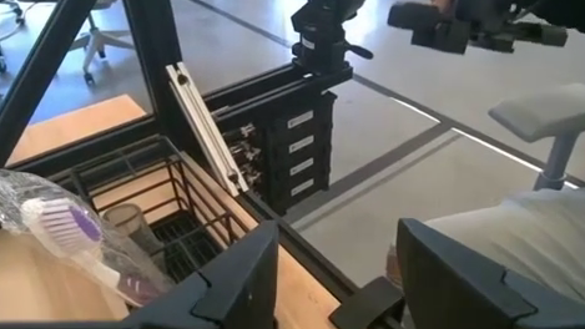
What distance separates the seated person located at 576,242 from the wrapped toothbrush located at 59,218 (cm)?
~63.9 centimeters

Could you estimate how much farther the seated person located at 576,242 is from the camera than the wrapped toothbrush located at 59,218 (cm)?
~41.8 centimeters

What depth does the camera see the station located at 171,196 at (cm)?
~41.9 centimeters

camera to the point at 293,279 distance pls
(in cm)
~33.3 centimeters

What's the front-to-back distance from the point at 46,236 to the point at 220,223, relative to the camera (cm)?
~23.9 centimeters

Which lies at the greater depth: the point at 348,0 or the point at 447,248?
the point at 348,0

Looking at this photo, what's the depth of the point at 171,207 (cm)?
~40.4 centimeters

